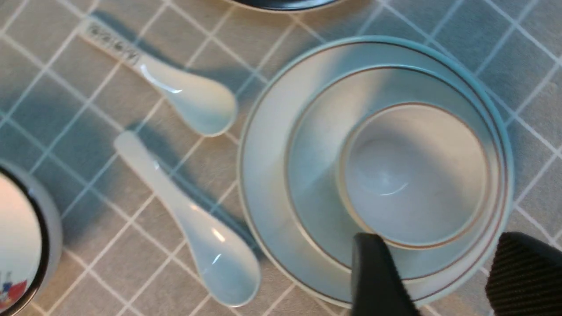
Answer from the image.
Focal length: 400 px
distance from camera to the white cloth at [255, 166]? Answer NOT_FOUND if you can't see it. NOT_FOUND
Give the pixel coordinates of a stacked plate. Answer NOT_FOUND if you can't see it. [263, 153]
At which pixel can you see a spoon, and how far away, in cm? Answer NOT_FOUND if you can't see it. [192, 228], 27.4 cm
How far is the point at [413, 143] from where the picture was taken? 26.8 cm or so.
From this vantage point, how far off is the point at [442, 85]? 25.8 cm.
